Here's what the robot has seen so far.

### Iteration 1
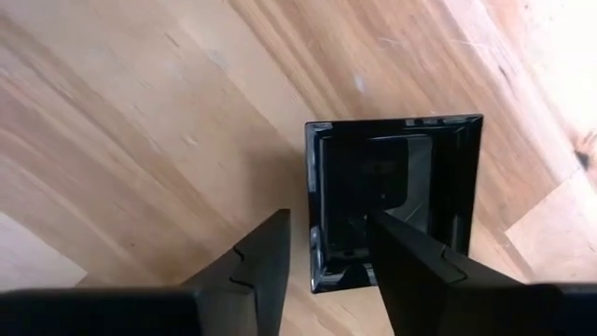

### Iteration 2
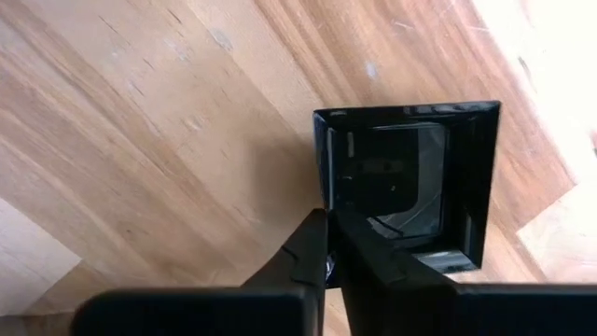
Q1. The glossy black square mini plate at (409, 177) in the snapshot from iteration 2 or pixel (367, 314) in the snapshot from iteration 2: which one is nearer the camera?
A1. Pixel (367, 314) in the snapshot from iteration 2.

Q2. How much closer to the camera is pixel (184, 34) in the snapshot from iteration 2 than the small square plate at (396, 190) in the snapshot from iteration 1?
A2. 2.0 centimeters.

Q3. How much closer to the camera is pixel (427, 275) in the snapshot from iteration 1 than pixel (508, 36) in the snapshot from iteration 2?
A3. 4.6 centimeters.

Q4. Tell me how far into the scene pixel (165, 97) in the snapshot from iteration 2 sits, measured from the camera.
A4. Approx. 9.8 centimeters.

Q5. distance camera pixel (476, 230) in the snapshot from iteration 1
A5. Approx. 13.5 centimeters.

